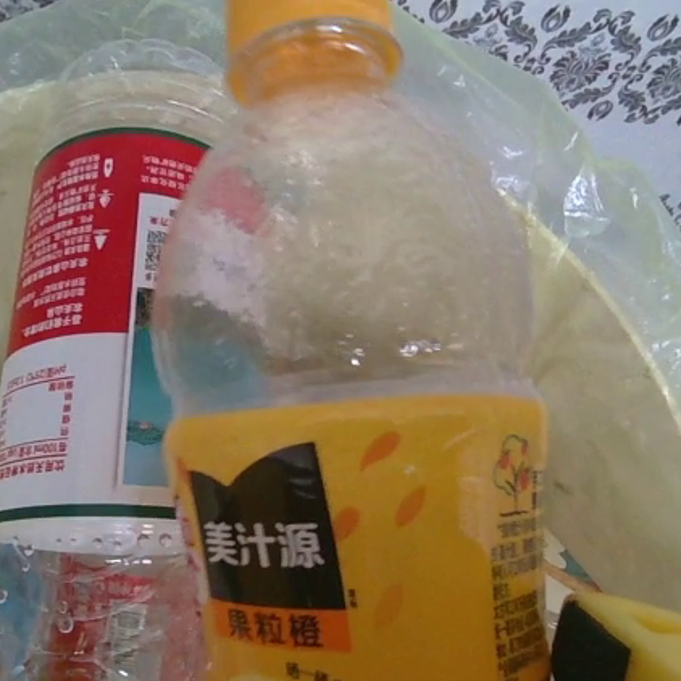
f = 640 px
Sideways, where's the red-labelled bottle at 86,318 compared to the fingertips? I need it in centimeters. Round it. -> 4 cm left.
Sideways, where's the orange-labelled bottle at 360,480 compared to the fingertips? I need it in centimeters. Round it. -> 1 cm right.
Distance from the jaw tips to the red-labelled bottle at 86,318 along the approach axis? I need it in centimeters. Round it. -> 6 cm.
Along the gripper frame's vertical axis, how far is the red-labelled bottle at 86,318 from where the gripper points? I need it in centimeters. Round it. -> 3 cm up.
